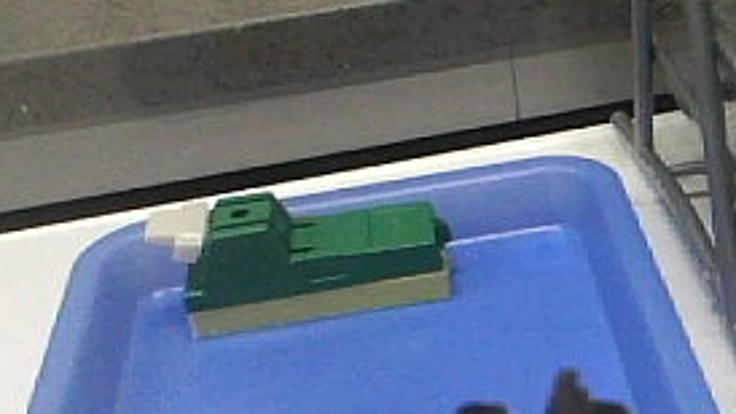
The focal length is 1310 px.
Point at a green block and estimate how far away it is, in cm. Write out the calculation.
Position in the image: (267, 270)
Edge pixels: (192, 269), (447, 230)
Size in pixels = sqrt((447 - 192)^2 + (269 - 230)^2) = 258 px
Physical size ≈ 11.4 cm
Distance from the camera = focal length * physical size / size in pixels = 1310 * 11.4 / 258 = 57.9 cm
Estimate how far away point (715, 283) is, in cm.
57.6
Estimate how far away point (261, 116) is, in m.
0.714
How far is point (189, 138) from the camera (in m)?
0.712
